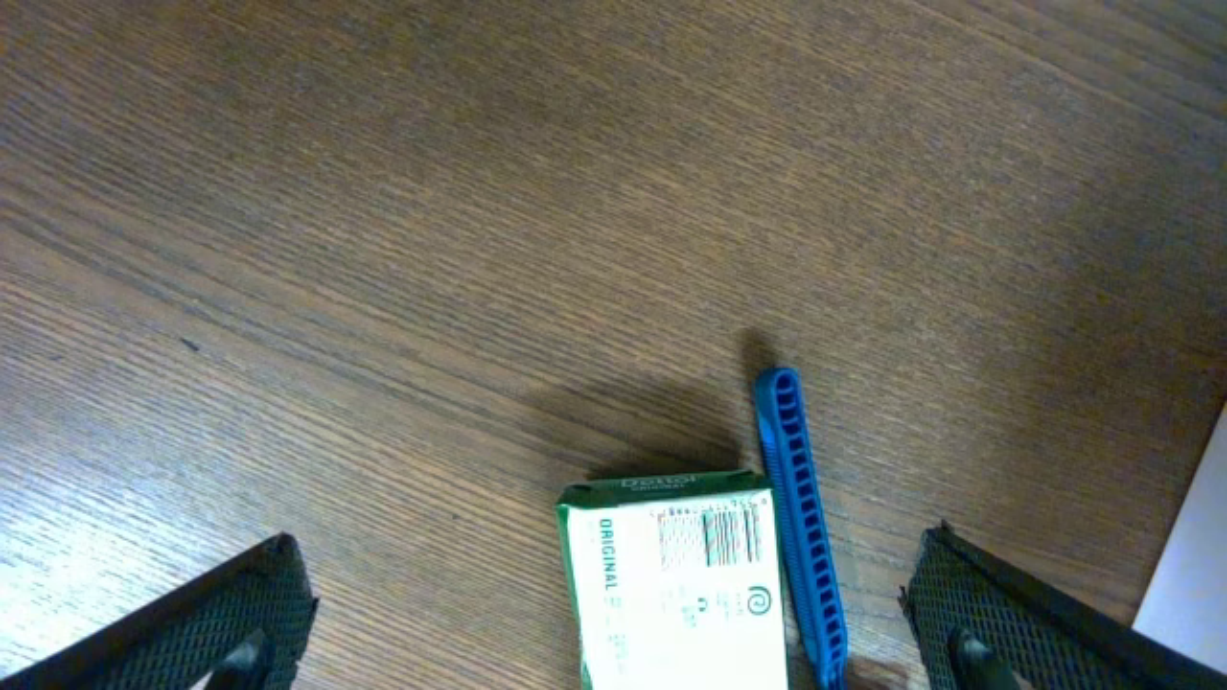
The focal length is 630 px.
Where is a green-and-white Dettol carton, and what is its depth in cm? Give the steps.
Location: (671, 556)
Opposite edges: (572, 592), (778, 578)
Size in the image = √((778 − 572)² + (592 − 578)²) = 206 px
Actual size ≈ 5.2 cm
Depth = focal length × actual size ÷ size in the image = 630 × 5.2 ÷ 206 = 15.9 cm
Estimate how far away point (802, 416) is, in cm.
17.5
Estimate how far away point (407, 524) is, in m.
0.183
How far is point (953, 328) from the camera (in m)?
0.183
